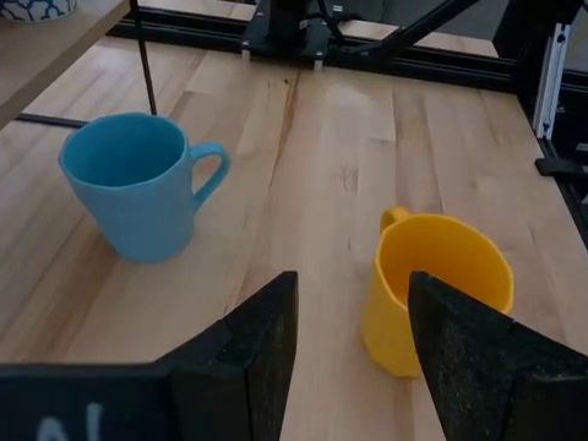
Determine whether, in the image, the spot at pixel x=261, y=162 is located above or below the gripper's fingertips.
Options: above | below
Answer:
above
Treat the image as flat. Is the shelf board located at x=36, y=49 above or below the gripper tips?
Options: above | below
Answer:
above
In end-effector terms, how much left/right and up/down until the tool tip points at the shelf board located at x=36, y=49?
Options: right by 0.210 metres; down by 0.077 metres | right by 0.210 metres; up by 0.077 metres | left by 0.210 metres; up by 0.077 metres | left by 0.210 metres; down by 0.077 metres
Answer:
left by 0.210 metres; up by 0.077 metres
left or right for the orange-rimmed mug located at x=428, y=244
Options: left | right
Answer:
right
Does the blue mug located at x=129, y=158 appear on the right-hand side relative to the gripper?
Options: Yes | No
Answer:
No
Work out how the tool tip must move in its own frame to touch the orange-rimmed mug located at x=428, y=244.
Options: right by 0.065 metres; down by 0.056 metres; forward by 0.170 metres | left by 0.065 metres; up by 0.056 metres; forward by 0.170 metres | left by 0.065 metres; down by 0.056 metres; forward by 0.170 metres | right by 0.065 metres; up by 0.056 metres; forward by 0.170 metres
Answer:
right by 0.065 metres; down by 0.056 metres; forward by 0.170 metres
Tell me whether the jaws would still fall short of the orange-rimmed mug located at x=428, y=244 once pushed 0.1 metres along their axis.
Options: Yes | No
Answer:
Yes
